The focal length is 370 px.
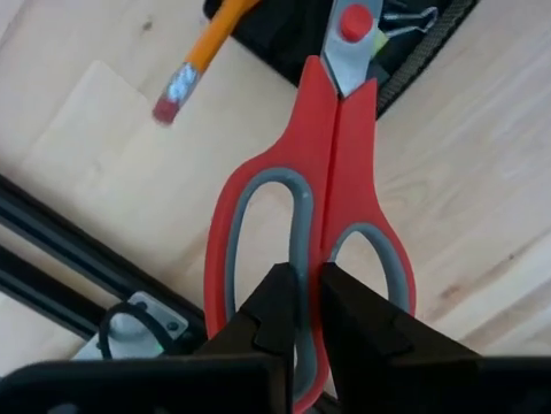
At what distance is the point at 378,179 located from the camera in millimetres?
272

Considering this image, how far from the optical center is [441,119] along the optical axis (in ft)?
0.832

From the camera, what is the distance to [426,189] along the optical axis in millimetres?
277

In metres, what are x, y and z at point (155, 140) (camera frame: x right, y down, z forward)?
(-0.082, -0.045, 0.253)

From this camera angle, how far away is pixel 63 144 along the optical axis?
0.823 ft

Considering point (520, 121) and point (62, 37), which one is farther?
point (520, 121)

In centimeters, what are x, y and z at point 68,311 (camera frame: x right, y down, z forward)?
(-16.8, 8.4, 29.6)

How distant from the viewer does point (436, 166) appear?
0.882ft

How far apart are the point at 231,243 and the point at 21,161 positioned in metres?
0.230

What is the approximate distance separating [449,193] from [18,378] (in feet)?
0.954

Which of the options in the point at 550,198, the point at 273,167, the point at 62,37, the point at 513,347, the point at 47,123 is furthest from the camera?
the point at 513,347

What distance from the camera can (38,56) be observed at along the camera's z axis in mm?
227

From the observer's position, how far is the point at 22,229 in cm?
25.9

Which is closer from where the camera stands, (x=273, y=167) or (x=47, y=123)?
(x=273, y=167)

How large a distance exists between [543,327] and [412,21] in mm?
306

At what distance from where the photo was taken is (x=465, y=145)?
263mm

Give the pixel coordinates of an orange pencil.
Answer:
(196, 58)

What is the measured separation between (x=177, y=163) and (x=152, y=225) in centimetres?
5.5
